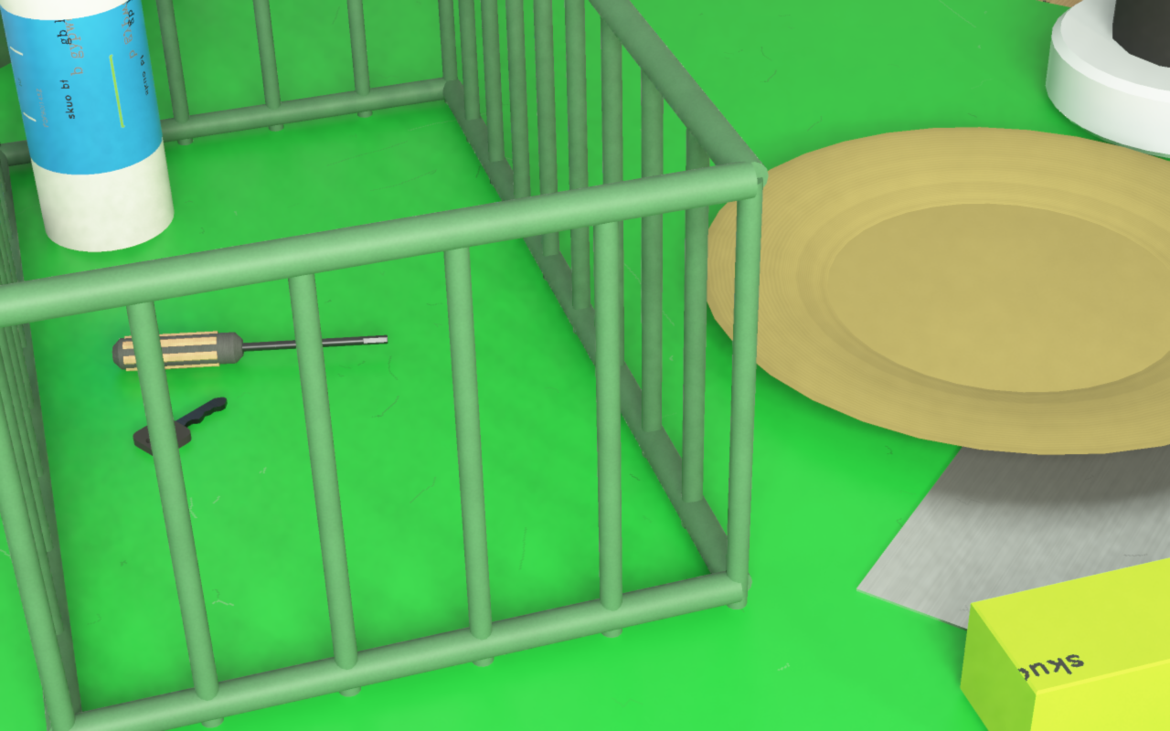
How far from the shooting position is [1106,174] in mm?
909

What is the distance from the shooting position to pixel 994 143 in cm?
93.3

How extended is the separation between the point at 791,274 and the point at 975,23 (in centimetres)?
30.6

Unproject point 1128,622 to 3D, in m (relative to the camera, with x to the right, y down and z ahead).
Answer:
(0.172, 0.081, 0.614)

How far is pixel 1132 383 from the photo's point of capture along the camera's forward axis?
2.555ft

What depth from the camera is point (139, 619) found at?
683mm

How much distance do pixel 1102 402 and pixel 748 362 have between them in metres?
0.206

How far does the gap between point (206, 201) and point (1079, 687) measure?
50.5cm

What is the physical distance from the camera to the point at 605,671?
657mm

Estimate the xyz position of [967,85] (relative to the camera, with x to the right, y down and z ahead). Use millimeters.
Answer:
(200, -147, 1017)

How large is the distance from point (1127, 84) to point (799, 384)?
0.284 metres

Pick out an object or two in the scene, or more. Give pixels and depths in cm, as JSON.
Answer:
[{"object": "plate", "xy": [968, 287], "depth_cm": 84.4}]

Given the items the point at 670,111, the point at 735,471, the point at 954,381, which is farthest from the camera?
the point at 670,111

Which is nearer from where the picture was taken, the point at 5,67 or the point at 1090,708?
the point at 1090,708

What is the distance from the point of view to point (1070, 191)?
904mm

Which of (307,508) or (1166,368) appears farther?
(1166,368)

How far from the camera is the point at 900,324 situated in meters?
0.821

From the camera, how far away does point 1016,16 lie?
1087 millimetres
